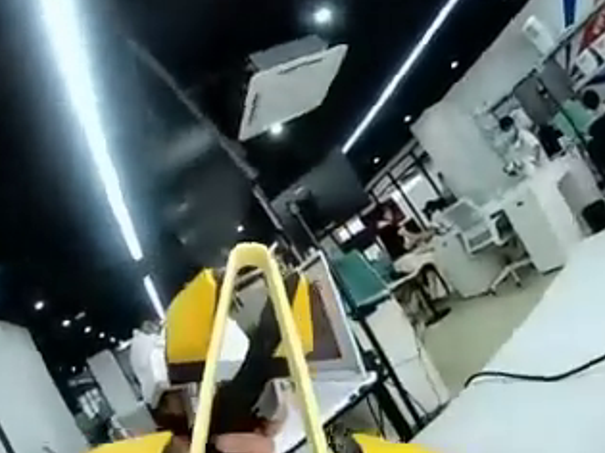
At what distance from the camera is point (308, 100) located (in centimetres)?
354.0

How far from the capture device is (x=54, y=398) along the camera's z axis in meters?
4.090

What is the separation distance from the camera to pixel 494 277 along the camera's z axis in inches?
147.27

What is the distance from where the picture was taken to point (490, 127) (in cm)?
504.9

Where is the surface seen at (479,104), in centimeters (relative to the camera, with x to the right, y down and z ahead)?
(250.8, -173.7, 515.6)

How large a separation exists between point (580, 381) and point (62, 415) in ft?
17.575

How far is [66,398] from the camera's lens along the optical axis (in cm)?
458.3

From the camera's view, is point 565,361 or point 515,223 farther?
point 515,223

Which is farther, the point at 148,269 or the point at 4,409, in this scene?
the point at 148,269

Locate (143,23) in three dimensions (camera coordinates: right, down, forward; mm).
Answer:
(-964, -1303, 2184)

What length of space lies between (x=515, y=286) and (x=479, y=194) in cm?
227.7

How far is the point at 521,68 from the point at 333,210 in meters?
4.139

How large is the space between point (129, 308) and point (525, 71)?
20.278 feet

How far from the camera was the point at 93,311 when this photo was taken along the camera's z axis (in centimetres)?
510.7

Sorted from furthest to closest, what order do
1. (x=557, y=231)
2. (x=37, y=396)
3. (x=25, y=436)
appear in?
(x=37, y=396) > (x=25, y=436) > (x=557, y=231)

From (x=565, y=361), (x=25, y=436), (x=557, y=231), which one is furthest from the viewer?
(x=25, y=436)

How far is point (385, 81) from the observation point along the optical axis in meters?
4.421

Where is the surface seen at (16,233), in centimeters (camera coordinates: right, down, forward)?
(-264.1, 1.6, 308.3)

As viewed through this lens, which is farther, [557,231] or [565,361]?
[557,231]

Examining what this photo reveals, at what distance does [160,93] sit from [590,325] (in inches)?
117.15

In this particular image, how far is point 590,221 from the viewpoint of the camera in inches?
113.88

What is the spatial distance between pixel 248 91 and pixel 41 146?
1.603m

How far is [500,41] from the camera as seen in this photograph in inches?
177.85
